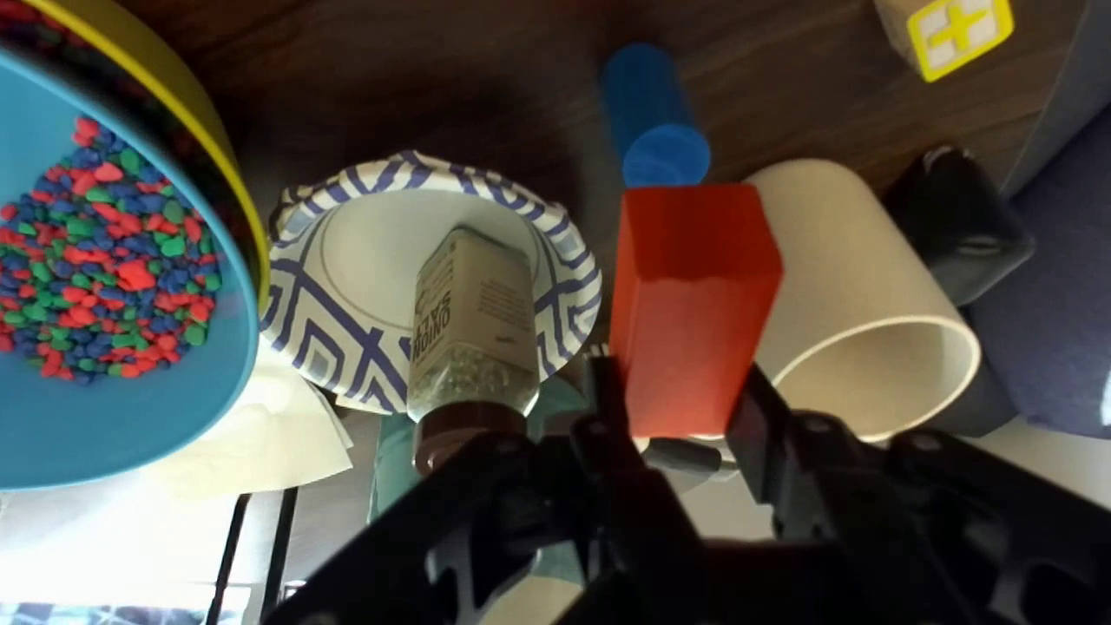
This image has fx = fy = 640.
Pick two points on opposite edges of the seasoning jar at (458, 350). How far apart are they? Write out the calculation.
Actual span ≈ 5.2 cm
Edges: (410, 350), (535, 350)
Span in the image = 535 − 410 = 125 px
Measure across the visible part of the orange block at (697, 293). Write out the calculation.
Actual span ≈ 6.5 cm
Edges: (684, 437), (707, 185)
Span in the image = √((707 − 684)² + (437 − 185)²) = 253 px
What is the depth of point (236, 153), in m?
0.26
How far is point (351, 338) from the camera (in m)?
0.32
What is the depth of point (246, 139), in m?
0.25
